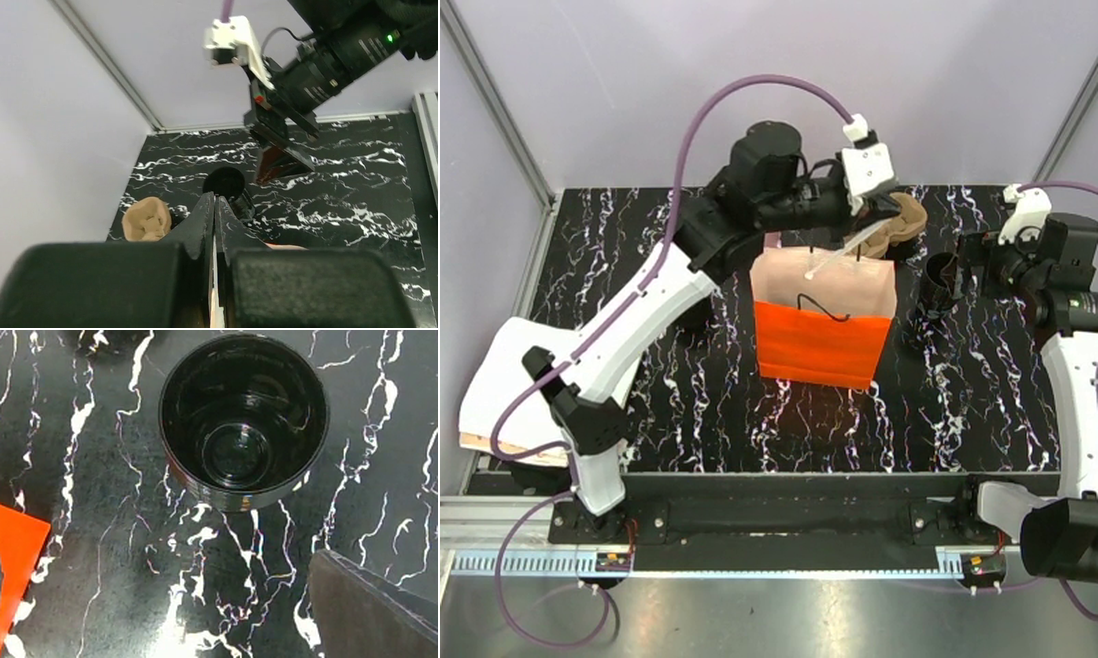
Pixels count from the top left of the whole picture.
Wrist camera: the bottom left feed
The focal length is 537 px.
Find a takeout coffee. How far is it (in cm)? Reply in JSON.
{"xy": [243, 422], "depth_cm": 36.2}
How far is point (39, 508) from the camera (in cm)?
42.4
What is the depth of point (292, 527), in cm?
40.0
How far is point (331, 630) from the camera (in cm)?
13.2
